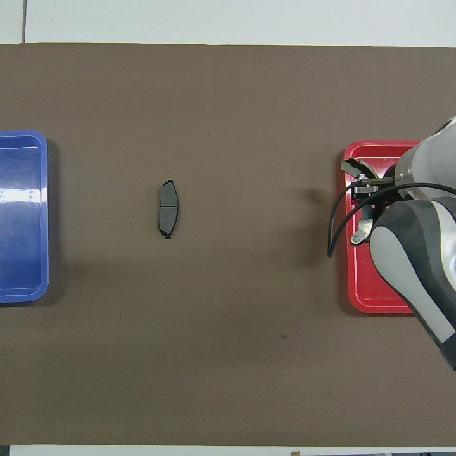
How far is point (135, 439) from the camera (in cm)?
81.2
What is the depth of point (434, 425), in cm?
81.4
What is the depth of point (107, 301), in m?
0.843
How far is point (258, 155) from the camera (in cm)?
87.8
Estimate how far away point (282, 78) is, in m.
0.891
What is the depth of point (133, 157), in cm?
87.9
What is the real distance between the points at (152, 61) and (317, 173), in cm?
40.8
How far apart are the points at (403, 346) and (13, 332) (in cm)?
75.2
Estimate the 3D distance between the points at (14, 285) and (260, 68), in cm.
65.6
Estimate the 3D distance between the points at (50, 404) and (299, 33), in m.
0.893
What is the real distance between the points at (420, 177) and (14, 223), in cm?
71.6
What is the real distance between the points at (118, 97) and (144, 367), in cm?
54.0
